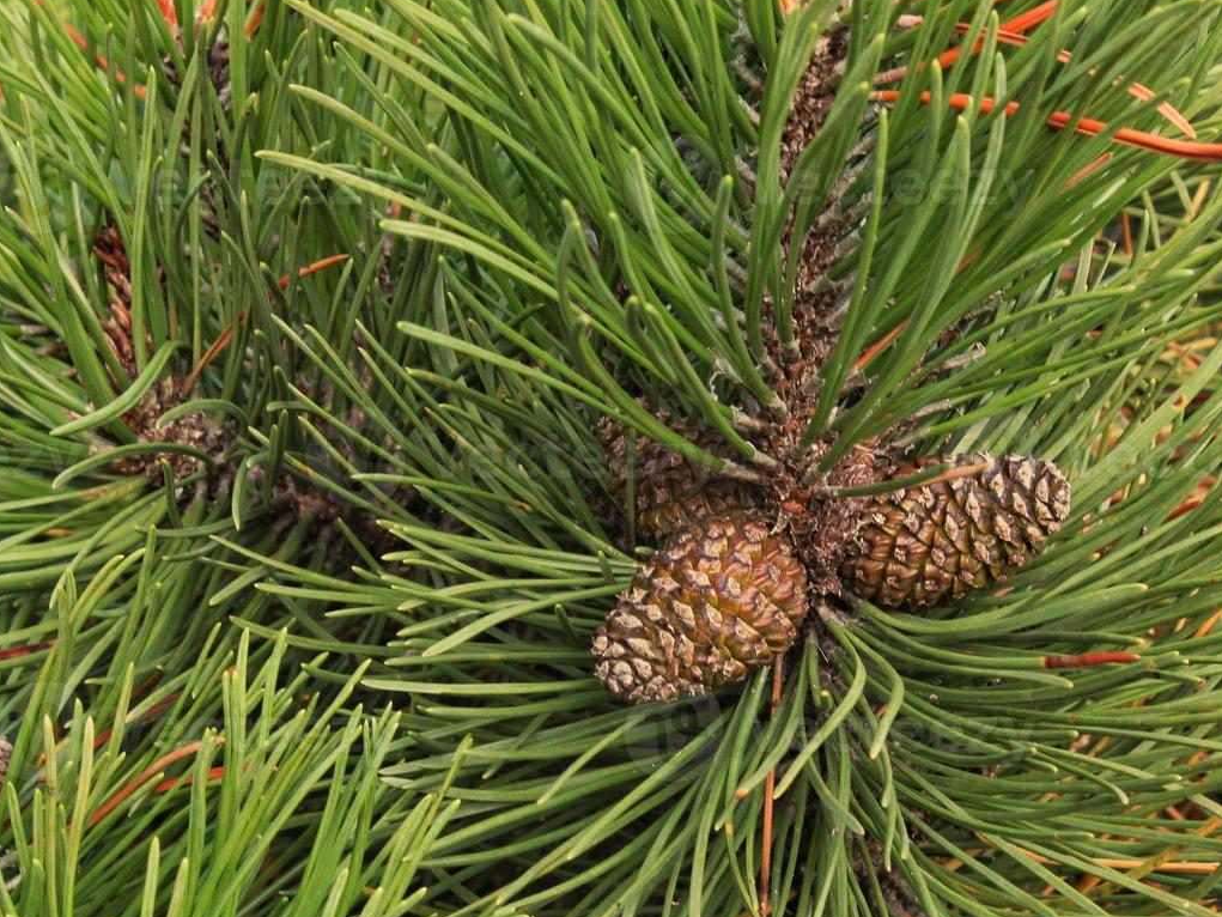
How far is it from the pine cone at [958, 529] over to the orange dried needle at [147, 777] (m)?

0.168 metres

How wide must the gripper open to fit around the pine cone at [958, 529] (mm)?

27 millimetres

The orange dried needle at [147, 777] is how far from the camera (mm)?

476 millimetres

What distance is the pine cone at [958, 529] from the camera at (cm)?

47.5 centimetres

